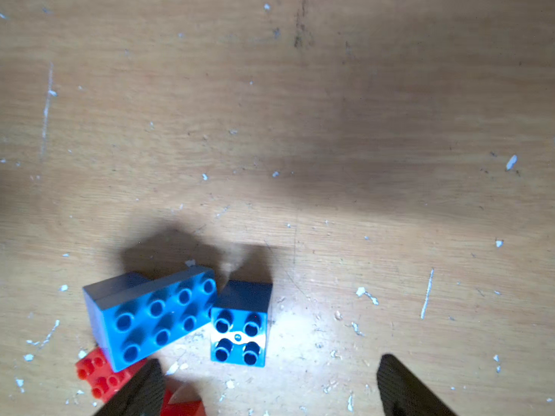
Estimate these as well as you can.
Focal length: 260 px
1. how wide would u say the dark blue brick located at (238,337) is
0.029 m
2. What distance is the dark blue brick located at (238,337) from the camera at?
0.139 m
